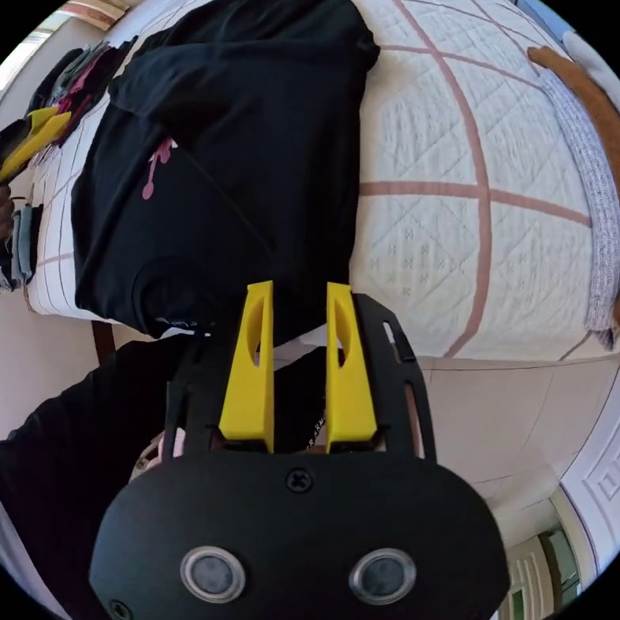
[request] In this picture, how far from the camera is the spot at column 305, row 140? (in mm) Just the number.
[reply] 149
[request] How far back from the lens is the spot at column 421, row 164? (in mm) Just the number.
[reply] 140
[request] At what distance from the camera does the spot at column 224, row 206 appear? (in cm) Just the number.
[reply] 17.8
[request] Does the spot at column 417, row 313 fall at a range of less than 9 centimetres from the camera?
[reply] no
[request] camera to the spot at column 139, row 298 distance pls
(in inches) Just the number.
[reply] 8.5
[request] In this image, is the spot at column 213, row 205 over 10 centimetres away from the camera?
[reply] yes
